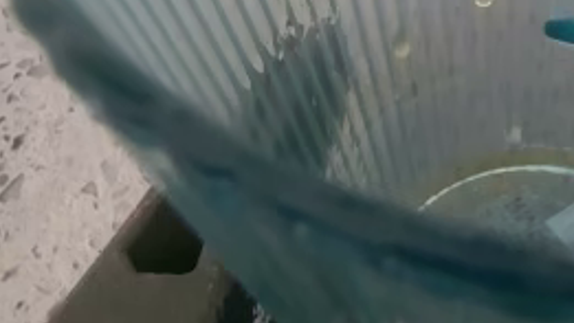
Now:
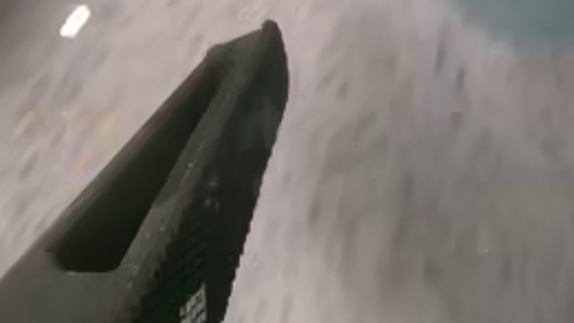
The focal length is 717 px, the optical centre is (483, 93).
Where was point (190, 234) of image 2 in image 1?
on the gripper
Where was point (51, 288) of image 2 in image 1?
on the gripper
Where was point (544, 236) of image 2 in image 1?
out of view
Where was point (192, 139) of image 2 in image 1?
on the gripper
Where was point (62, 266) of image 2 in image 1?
on the gripper
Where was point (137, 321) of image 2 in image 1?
on the gripper
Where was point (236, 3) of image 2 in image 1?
out of view
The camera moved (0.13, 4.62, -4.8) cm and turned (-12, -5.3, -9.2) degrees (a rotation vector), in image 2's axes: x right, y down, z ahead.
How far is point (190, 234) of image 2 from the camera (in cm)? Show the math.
Match in image 1: it moves with the camera, so can't triangulate
Depth by eye ~ 8.8 cm
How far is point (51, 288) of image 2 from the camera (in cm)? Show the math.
Match in image 1: it moves with the camera, so can't triangulate
Depth by eye ~ 7.5 cm
